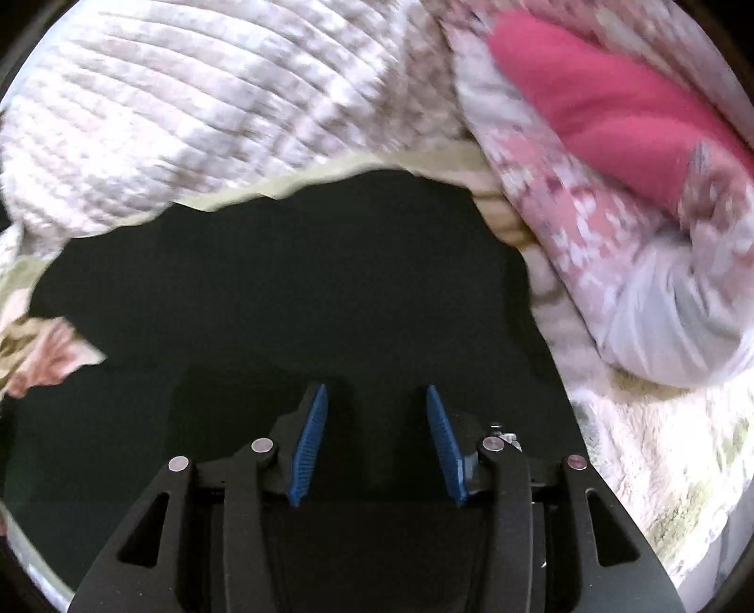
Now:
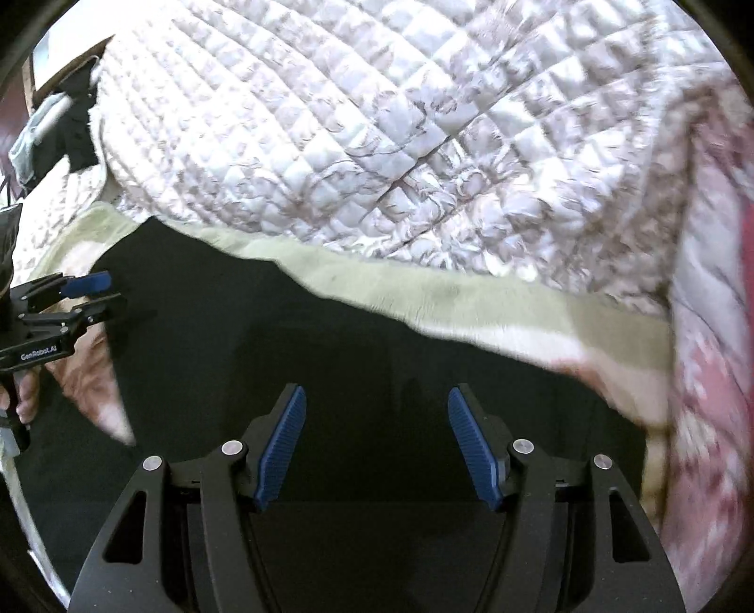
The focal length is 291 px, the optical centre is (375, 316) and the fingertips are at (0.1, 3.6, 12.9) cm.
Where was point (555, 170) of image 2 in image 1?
[340, 83]
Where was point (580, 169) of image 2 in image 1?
[357, 75]
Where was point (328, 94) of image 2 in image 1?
[188, 95]
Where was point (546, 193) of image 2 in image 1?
[338, 99]
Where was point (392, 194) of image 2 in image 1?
[241, 142]
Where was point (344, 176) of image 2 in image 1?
[208, 139]
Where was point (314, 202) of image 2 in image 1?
[191, 167]
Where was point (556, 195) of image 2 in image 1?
[346, 98]
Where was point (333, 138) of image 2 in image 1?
[195, 118]
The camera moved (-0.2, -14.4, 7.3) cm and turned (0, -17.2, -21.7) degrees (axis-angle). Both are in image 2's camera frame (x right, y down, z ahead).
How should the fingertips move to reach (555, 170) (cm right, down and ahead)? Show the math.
Same point in image 1: (340, 83)
Lens distortion: too large to triangulate
Estimated depth ≈ 17.8 cm
Right of the camera ≈ 14.5 cm
Down from the camera ≈ -11.7 cm
From the fingertips = (right, down, depth) - fingertips = (14.5, -11.7, 17.8) - (0.1, 3.6, 12.9) = (14.4, -15.3, 4.9) cm
Between the fingers? no
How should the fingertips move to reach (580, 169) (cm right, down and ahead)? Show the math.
Same point in image 1: (357, 75)
Lens distortion: too large to triangulate
Estimated depth ≈ 16.4 cm
Right of the camera ≈ 16.2 cm
Down from the camera ≈ -11.6 cm
From the fingertips = (right, down, depth) - fingertips = (16.2, -11.6, 16.4) - (0.1, 3.6, 12.9) = (16.1, -15.2, 3.5) cm
Between the fingers? no
